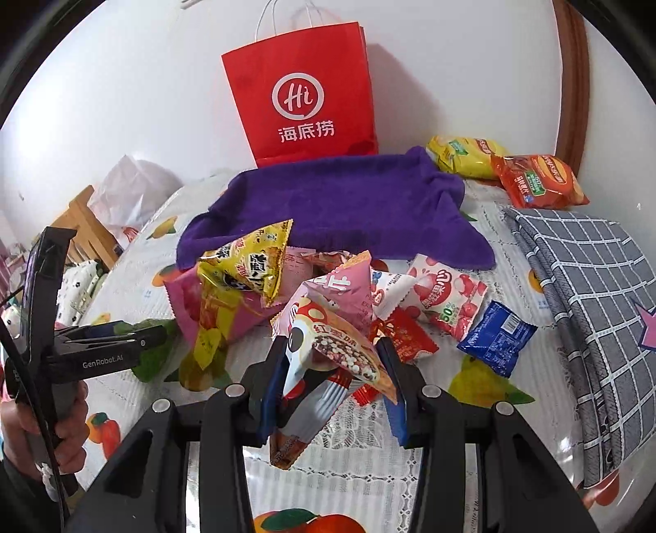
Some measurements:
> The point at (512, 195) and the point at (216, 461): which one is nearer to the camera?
point at (216, 461)
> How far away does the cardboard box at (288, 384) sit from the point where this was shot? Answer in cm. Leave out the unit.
cardboard box not found
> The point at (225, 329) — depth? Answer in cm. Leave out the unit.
20.7
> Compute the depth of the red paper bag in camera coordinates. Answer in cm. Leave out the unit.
30.8
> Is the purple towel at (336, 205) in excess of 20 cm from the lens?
yes
